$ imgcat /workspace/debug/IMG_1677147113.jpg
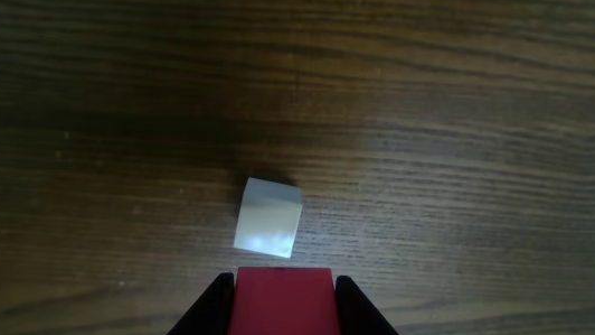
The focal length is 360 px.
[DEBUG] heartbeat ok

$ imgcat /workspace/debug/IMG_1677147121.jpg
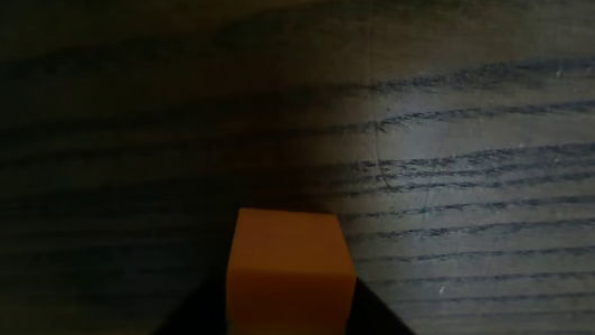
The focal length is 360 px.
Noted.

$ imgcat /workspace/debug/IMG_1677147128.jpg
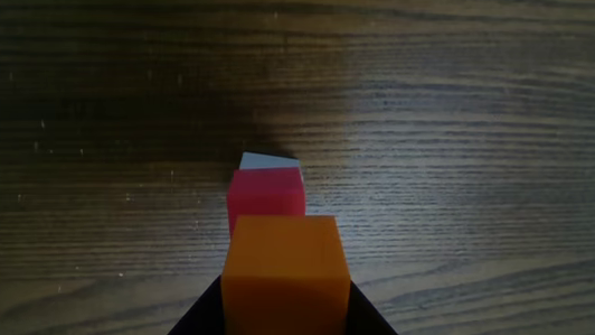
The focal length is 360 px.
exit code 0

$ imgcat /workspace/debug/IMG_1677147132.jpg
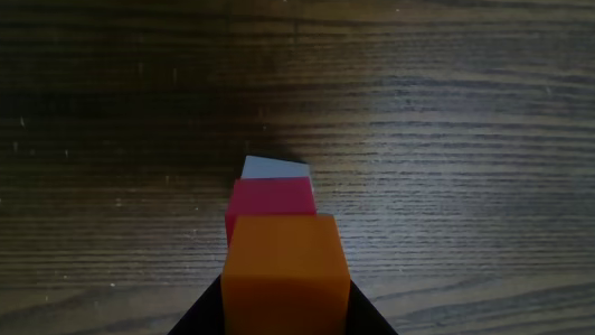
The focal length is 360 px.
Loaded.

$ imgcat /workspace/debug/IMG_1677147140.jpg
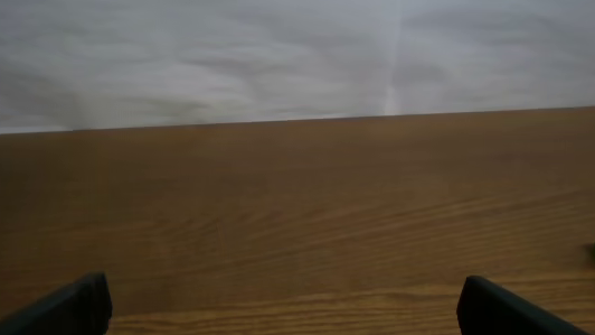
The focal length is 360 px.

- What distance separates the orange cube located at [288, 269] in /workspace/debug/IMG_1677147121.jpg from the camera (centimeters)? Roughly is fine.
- The orange cube located at [288, 269] in /workspace/debug/IMG_1677147121.jpg sits about 7 cm away.
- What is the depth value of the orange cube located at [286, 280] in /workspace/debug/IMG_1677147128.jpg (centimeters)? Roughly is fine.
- The camera is 8 cm from the orange cube located at [286, 280] in /workspace/debug/IMG_1677147128.jpg.
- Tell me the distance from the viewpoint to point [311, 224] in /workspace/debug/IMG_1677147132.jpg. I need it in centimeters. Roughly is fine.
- Depth: 10 cm.
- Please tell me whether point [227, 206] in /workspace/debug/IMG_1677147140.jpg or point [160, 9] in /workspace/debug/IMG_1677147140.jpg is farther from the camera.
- Looks like point [160, 9] in /workspace/debug/IMG_1677147140.jpg.
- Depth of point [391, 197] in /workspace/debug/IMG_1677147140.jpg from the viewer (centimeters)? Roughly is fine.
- Maybe 45 cm.
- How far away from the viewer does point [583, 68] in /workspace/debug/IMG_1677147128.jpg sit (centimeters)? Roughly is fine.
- I'd say 17 cm.
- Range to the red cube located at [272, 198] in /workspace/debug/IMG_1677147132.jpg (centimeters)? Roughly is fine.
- Its depth is about 11 cm.
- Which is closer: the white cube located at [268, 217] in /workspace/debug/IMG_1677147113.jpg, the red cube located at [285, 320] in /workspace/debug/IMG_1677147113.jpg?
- The red cube is closest.
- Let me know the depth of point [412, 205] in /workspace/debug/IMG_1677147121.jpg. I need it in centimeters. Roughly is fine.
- Depth: 10 cm.
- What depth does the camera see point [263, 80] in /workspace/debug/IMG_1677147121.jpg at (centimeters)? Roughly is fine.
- Maybe 8 cm.
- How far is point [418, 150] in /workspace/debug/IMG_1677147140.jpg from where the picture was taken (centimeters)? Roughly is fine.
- Roughly 56 cm.
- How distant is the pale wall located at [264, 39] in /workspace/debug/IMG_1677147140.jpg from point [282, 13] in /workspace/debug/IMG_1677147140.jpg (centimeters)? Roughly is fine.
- It's about 5 cm.
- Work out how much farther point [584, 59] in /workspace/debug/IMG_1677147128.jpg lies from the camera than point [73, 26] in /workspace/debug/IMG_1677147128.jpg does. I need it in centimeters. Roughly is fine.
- Roughly 2 cm farther from the camera.
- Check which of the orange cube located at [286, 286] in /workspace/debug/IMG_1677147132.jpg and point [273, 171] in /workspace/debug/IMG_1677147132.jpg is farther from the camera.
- That's point [273, 171] in /workspace/debug/IMG_1677147132.jpg.
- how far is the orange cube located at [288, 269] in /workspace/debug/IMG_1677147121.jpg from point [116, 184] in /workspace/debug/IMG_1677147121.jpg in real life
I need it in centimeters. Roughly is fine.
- 5 cm
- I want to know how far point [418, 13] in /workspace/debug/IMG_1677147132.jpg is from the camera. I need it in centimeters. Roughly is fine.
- Estimated at 13 cm.
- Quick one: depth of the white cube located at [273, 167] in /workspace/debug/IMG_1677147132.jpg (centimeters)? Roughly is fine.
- The camera is 14 cm from the white cube located at [273, 167] in /workspace/debug/IMG_1677147132.jpg.
